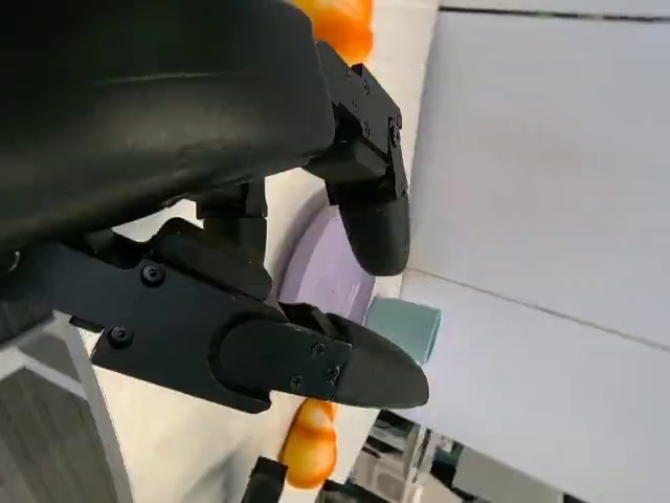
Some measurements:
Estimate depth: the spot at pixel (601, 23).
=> It's roughly 48.5 cm from the lens.
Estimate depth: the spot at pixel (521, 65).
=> It's roughly 54.3 cm from the lens.
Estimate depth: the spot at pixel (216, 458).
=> It's roughly 32.3 cm from the lens.
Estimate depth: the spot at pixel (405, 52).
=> It's roughly 50.4 cm from the lens.
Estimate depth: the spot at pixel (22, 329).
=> It's roughly 98.4 cm from the lens.
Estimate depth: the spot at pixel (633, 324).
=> It's roughly 59.5 cm from the lens.
